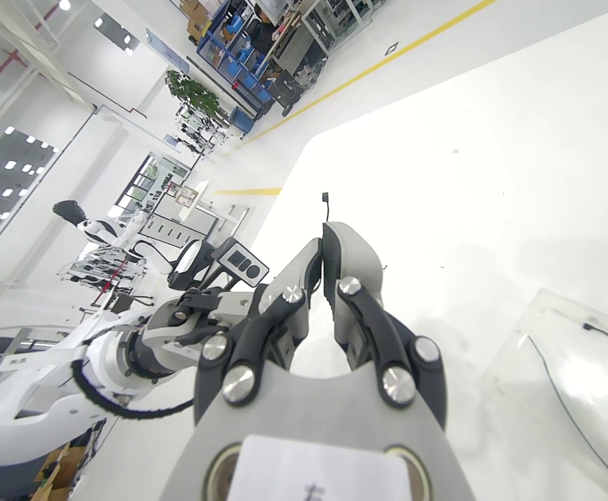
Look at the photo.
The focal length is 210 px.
(1) Out of point x=347, y=21 and point x=283, y=361, which one is the farther away?
(1) point x=283, y=361
(2) point x=347, y=21
Solution: (2) point x=347, y=21
(2) What distance is point x=308, y=11 from the camera at?
(1) 1.93 m
(2) 3.10 m
(3) 4.99 m
(4) 1.20 m
Solution: (2) 3.10 m
(3) Tell me whether point x=160, y=48 is closer to the camera than point x=412, y=375.
(1) Yes
(2) No
Solution: (2) No
(4) What depth does the camera see point x=341, y=296 at?
(1) 0.03 m
(2) 0.09 m
(3) 0.05 m
Solution: (2) 0.09 m
(5) What distance is point x=473, y=32 from the camera at?
(1) 2.51 m
(2) 1.43 m
Solution: (2) 1.43 m
(6) Measure how far point x=341, y=296 and point x=160, y=48 are from each other.
(1) 6.02 m
(2) 2.91 m
(3) 12.46 m
Solution: (1) 6.02 m
